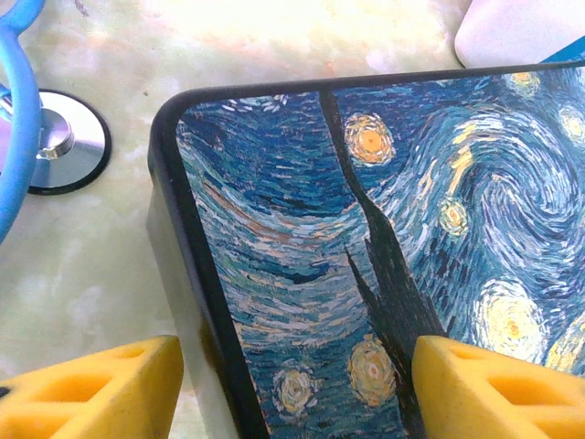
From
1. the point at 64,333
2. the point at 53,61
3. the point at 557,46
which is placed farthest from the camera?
the point at 557,46

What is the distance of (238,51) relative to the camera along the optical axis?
0.20 meters

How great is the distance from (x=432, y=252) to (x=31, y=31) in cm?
18.7

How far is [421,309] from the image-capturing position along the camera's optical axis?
10.0 cm

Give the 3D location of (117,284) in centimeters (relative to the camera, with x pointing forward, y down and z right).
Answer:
(14.5, 2.7, -7.1)

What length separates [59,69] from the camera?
6.14 inches

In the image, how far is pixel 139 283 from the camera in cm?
14.8

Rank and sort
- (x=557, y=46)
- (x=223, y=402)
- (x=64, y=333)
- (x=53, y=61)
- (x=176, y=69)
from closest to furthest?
(x=223, y=402)
(x=64, y=333)
(x=53, y=61)
(x=176, y=69)
(x=557, y=46)

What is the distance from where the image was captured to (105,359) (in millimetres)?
75

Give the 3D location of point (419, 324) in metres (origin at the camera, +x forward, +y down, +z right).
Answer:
(0.098, 0.029, 0.035)

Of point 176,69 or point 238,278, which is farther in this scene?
point 176,69

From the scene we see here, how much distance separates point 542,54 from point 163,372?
0.942ft

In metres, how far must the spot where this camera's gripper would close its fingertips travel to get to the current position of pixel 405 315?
0.03

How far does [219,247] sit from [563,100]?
161 millimetres

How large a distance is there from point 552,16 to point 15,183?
0.29 m

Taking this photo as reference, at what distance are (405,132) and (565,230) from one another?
75mm

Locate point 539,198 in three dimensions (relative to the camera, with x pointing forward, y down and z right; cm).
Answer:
(13.0, -0.7, 9.1)

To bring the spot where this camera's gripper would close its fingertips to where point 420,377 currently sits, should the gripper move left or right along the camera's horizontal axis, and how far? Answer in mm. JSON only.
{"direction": "right", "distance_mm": 31}

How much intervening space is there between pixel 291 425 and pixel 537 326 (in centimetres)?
8.8

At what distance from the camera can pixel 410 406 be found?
0.09 metres

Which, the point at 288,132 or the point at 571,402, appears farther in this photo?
the point at 288,132

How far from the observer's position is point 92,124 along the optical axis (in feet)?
0.50

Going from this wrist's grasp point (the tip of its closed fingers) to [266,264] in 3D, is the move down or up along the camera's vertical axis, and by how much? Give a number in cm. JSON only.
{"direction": "up", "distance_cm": 1.9}

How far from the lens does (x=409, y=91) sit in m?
0.12

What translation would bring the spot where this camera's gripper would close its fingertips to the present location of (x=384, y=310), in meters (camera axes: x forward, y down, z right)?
(0.000, -0.006, 0.023)

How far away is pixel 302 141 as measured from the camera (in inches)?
3.95

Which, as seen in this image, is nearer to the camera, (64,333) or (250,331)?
(250,331)
